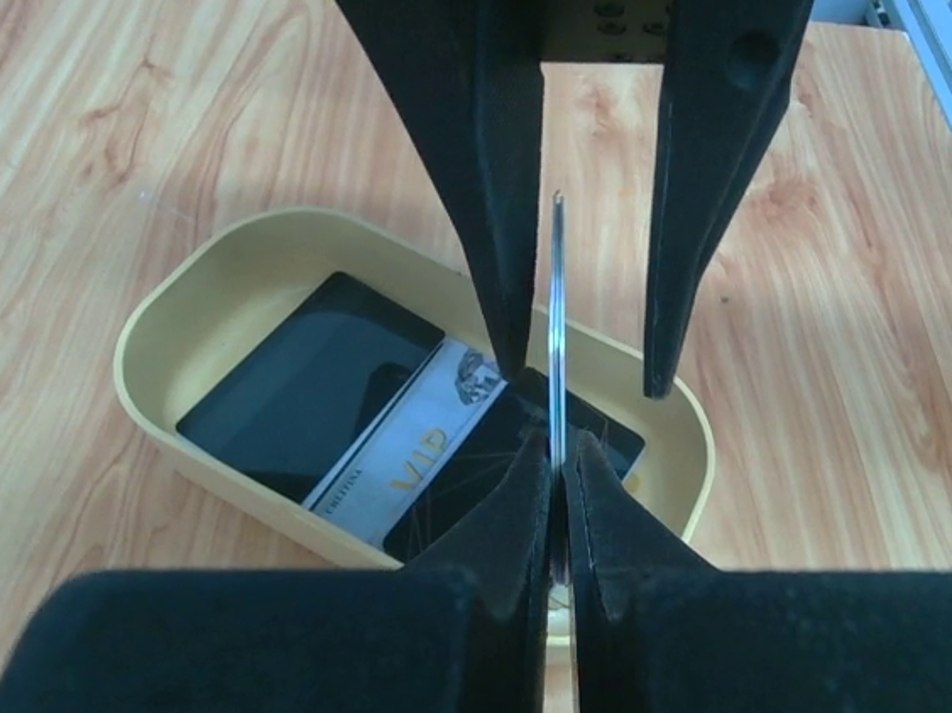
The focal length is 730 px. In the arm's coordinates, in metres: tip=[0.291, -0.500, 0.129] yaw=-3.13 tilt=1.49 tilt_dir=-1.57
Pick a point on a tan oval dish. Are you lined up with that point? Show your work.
Tan oval dish: at (244, 281)
Spot straight below the gripper: (537, 601)
Error right in the image: about -0.116 m
Error up in the image: about 0.105 m
Image right, in the arm's axes = (cos(yaw), sin(yaw)) = (cos(-3.13), sin(-3.13)) = (-1.000, -0.012)
Image up, in the arm's axes = (-sin(yaw), cos(yaw)) = (0.012, -1.000)
Move = error right * image right + error up * image up = -0.116 * (-1.000, -0.012) + 0.105 * (0.012, -1.000) = (0.117, -0.104) m
New position = tip + move = (0.291, -0.500) + (0.117, -0.104) = (0.408, -0.604) m
Length of the move = sqrt(0.117^2 + (-0.104)^2) = 0.157 m
Lined up (within 0.02 m)? 0.157 >= 0.02, so no
